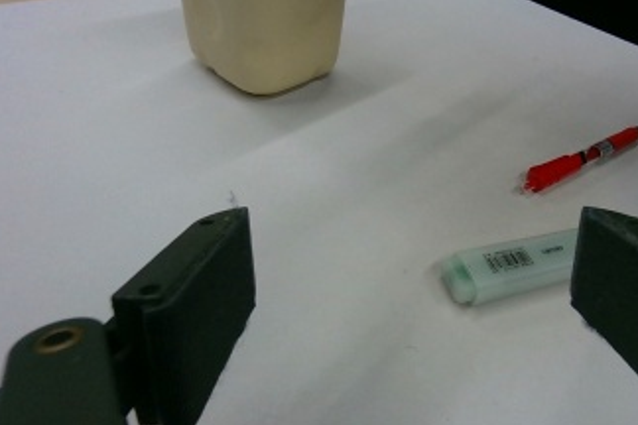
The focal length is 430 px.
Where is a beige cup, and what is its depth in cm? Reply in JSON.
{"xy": [262, 8], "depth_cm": 23.4}
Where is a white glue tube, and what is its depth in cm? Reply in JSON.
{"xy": [495, 272], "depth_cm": 19.0}
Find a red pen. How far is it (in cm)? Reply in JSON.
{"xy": [546, 174], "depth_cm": 26.0}
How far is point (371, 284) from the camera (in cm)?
19.2
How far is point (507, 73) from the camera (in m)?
0.38
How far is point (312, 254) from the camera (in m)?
0.20
